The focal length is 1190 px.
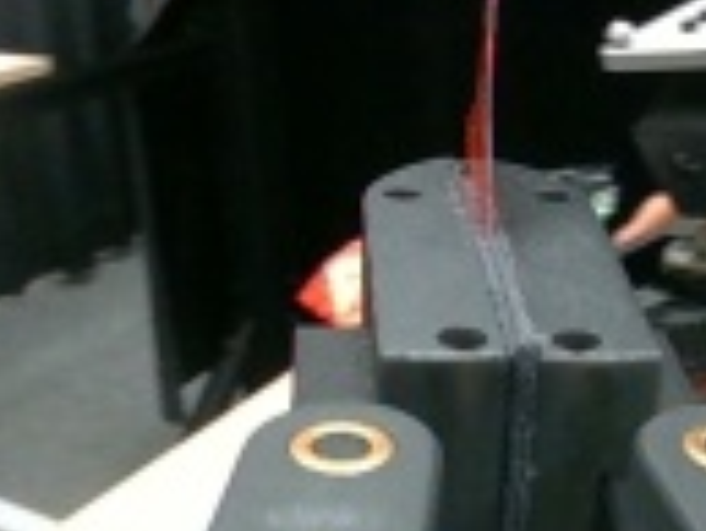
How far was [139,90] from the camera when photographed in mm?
1624

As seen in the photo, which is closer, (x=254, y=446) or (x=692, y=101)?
(x=254, y=446)

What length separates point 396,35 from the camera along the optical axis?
5.050ft

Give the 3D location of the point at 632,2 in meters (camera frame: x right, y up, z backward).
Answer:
(0.308, 0.288, -1.311)

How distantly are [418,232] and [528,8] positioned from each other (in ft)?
4.366

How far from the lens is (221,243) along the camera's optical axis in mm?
1766

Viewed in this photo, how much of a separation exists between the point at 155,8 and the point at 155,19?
0.051 ft

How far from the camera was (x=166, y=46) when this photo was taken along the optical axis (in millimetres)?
1612

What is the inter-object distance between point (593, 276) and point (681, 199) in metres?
0.202

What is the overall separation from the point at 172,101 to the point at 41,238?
1.237 metres

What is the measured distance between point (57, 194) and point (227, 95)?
4.116 feet

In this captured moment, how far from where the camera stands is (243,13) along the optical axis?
160.5 centimetres

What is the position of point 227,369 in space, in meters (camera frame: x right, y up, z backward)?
(-0.189, -0.158, -1.802)

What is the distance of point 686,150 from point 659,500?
219 mm

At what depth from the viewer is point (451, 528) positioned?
0.297ft

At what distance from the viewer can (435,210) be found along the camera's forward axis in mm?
119

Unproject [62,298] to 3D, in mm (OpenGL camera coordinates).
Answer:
(-675, -79, -2801)

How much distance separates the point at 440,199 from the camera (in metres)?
0.124

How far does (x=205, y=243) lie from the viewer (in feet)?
5.745
